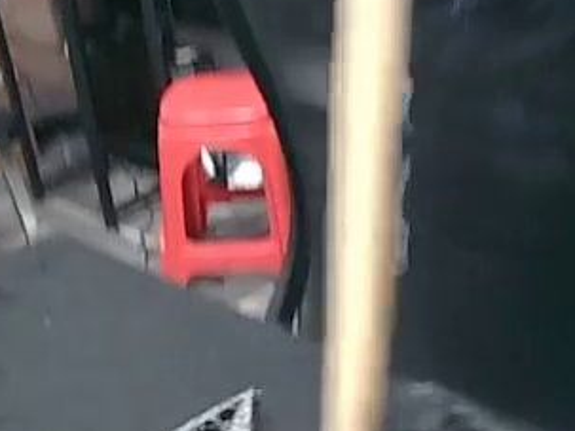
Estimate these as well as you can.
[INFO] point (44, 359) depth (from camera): 46cm.
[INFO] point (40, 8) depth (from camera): 177cm.
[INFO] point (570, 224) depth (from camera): 54cm.
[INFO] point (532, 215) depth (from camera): 56cm.
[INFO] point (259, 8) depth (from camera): 62cm.
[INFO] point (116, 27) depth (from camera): 173cm.
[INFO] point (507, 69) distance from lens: 51cm.
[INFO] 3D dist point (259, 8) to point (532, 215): 24cm.
